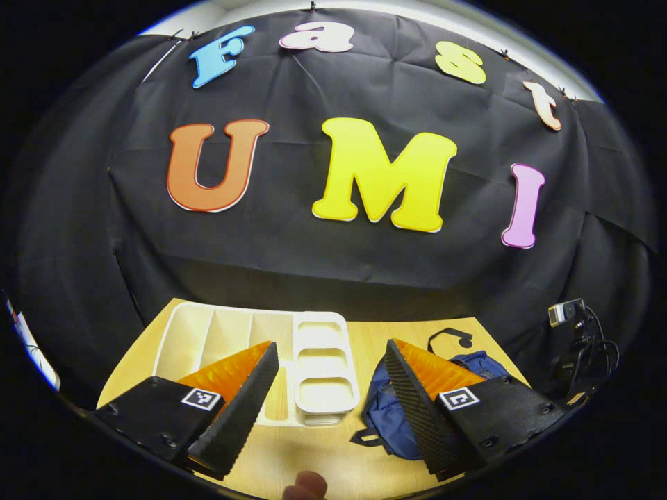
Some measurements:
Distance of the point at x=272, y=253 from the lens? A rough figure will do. The depth is 22 inches.
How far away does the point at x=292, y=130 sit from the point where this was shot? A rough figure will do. 18 inches.
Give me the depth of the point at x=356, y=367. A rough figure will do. I'd estimate 19 inches.
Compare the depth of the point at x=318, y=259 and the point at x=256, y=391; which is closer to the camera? The point at x=256, y=391 is closer.
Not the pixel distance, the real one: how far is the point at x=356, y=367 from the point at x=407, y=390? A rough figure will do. Around 18 inches, point to point.
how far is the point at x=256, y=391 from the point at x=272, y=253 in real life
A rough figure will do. 19 inches or so.
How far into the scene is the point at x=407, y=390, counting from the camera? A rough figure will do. It's about 3 inches away.
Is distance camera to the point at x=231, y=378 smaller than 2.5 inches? No
